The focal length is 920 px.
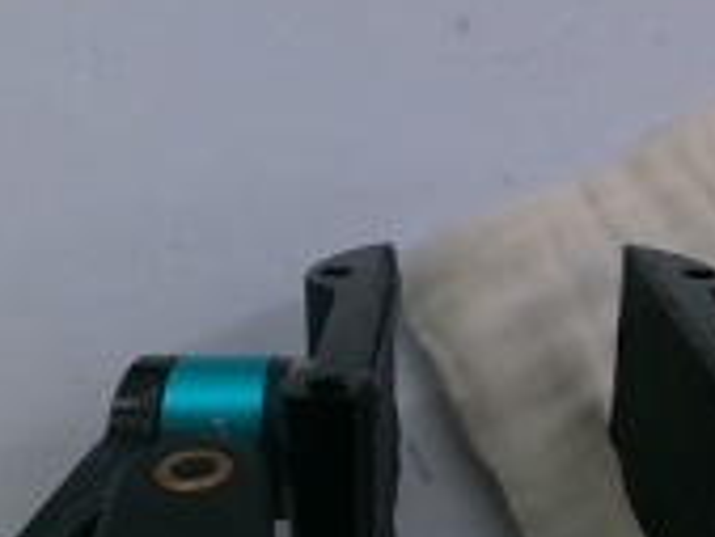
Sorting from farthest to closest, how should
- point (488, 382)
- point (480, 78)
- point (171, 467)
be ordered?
point (480, 78), point (488, 382), point (171, 467)

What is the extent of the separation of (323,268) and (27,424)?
0.137ft

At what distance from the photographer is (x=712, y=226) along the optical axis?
128mm

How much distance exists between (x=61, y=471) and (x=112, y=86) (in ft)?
0.185

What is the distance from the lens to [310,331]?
0.090 m

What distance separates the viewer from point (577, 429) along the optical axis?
0.111 m

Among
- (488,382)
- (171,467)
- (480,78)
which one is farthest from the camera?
(480,78)

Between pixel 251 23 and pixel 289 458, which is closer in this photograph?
pixel 289 458

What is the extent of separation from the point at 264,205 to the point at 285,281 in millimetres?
12

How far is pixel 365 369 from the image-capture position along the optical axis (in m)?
0.073

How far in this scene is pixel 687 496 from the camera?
0.251 ft

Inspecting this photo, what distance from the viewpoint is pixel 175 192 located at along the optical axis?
125 millimetres

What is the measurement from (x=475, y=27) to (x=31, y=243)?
7.4 centimetres

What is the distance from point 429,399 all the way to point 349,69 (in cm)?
5.3

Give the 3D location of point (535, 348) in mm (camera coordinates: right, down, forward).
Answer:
(23, 10, 116)

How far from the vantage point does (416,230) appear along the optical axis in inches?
4.90

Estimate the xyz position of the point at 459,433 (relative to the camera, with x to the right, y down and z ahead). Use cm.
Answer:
(1.2, 2.0, 11.0)

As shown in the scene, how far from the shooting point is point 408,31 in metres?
0.143

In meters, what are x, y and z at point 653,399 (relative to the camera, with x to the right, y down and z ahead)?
(0.028, 0.012, 0.085)

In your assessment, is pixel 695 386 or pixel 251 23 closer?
pixel 695 386

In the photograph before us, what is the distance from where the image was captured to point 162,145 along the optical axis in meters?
0.129

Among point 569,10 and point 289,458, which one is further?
point 569,10
